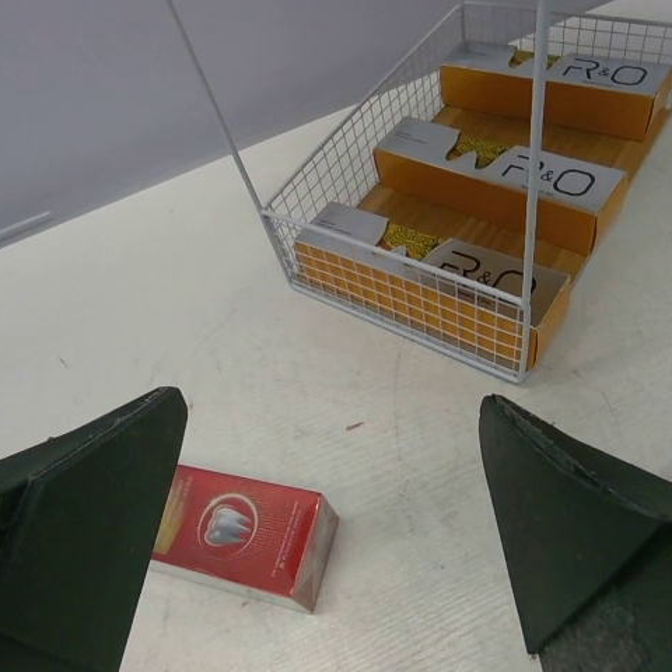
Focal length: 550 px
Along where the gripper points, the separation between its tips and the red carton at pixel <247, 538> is 2.1 cm.
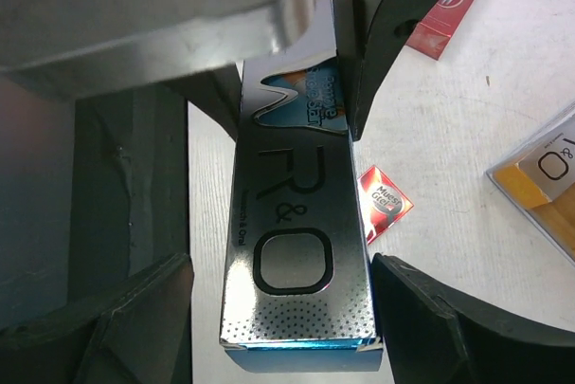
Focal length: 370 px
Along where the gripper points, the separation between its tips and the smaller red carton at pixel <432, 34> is 31.9 cm.
